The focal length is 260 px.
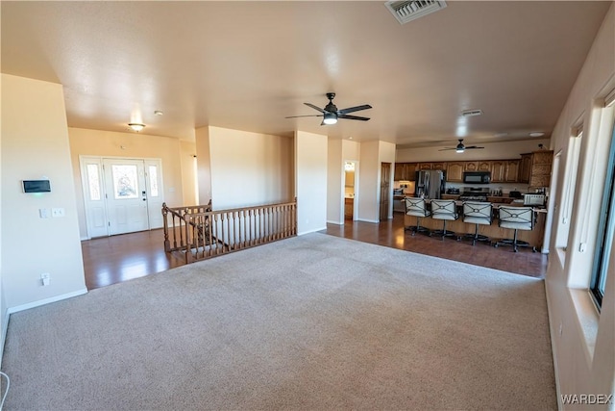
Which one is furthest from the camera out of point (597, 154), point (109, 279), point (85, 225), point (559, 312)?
point (85, 225)

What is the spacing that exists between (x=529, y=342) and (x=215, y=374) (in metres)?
2.87

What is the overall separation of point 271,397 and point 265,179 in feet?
18.5

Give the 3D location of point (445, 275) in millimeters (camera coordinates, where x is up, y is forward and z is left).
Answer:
(-1088, 4004, -2138)

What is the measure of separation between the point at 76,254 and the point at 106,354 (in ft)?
5.84

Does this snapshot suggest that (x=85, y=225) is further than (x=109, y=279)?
Yes

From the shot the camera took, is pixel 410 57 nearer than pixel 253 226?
Yes

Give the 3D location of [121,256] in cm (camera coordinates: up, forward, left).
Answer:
(-99, 502, 361)

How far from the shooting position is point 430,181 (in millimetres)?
9469

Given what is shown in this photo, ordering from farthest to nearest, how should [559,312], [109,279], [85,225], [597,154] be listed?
[85,225] > [109,279] > [559,312] > [597,154]

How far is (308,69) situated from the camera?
107 inches

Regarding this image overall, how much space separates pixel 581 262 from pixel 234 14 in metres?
3.21

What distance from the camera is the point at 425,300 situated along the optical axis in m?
3.23

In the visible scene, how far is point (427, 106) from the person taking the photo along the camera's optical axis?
418 cm

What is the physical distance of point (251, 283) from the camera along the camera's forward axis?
375 centimetres

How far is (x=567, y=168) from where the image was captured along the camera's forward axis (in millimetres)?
3170

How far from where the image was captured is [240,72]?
9.25 ft

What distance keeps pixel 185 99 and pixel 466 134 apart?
272 inches

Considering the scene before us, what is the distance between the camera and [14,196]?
9.52ft

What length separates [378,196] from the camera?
8375 mm

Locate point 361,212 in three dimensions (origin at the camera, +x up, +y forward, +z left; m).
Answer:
(-0.23, 8.80, -1.85)

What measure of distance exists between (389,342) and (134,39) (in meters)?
3.47

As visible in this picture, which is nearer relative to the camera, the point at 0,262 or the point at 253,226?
the point at 0,262
